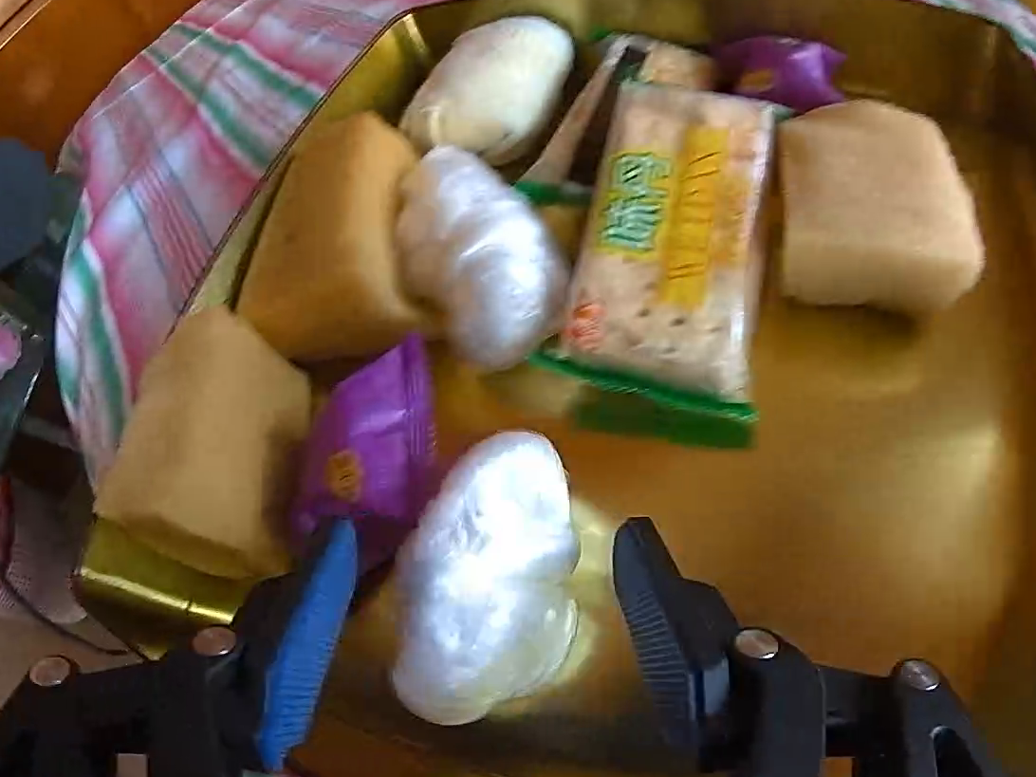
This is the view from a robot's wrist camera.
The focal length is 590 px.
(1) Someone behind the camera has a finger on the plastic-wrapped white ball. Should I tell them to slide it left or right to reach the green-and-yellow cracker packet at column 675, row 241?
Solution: Right
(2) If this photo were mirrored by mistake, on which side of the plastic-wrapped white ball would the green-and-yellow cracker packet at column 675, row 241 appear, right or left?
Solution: Left
